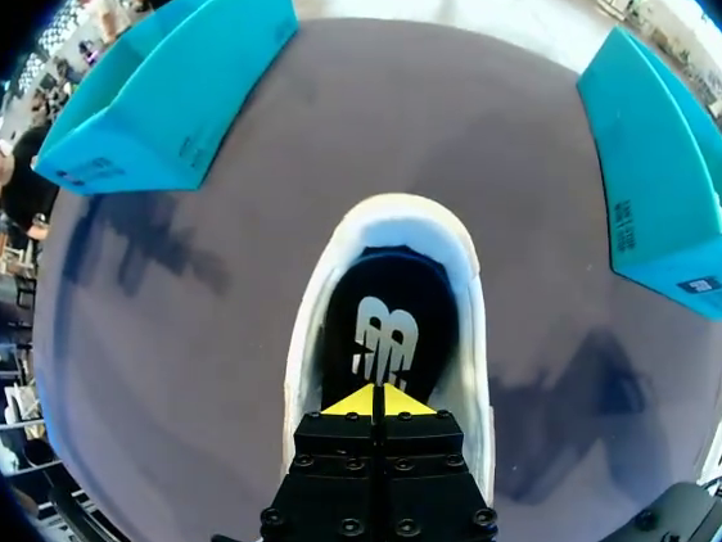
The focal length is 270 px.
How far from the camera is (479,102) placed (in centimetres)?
22.3

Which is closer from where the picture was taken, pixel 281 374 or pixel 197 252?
pixel 281 374

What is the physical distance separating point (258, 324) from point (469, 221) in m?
0.184

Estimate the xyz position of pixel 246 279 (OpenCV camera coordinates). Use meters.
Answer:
(-0.094, 0.006, 0.206)

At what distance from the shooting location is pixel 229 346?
7.77 inches

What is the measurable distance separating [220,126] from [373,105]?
0.158 m

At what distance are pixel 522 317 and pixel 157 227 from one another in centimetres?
35.7

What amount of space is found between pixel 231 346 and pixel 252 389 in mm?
39

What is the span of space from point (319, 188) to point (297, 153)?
0.045m

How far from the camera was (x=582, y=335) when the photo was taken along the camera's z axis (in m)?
0.172

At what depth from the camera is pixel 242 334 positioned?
198mm

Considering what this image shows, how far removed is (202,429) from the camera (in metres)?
0.185

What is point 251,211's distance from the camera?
0.217 metres

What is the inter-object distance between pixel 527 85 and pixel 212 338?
0.434 metres

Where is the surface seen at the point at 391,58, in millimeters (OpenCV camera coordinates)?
(29, -251, 244)

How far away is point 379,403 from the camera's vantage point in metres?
0.098

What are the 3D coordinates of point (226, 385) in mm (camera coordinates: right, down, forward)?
(-114, 93, 191)

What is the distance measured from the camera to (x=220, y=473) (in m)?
0.176

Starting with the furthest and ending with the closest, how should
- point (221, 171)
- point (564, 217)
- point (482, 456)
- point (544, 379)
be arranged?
point (221, 171) > point (564, 217) > point (544, 379) > point (482, 456)

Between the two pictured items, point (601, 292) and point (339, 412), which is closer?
point (339, 412)

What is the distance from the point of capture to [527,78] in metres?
0.229

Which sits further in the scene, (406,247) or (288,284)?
(288,284)

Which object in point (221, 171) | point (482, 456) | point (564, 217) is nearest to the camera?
point (482, 456)
